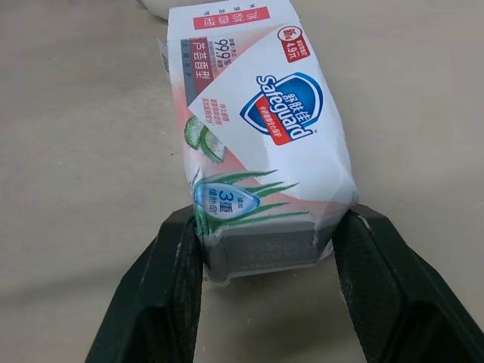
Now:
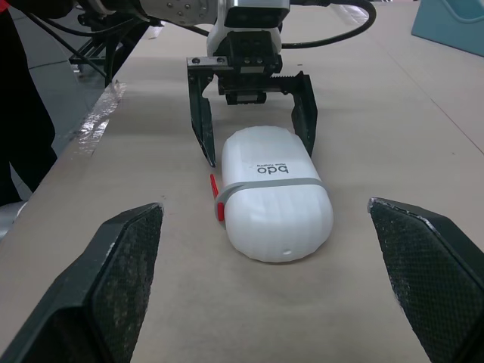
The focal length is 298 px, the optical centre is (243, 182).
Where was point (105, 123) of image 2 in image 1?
out of view
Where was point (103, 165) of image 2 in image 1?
out of view
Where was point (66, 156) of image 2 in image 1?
out of view
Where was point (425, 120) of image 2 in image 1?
out of view
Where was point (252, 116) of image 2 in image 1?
out of view
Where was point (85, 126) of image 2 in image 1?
out of view
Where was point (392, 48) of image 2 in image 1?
out of view
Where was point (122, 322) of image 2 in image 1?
on the gripper
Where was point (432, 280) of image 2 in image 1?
on the gripper
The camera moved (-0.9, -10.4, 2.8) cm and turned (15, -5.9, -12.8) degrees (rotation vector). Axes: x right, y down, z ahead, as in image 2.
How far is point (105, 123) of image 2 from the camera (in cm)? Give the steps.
In image 1: out of view, so can't triangulate
Depth by eye: about 29.8 cm
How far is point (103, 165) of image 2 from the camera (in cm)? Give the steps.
In image 1: out of view, so can't triangulate
Depth by eye: about 25.0 cm
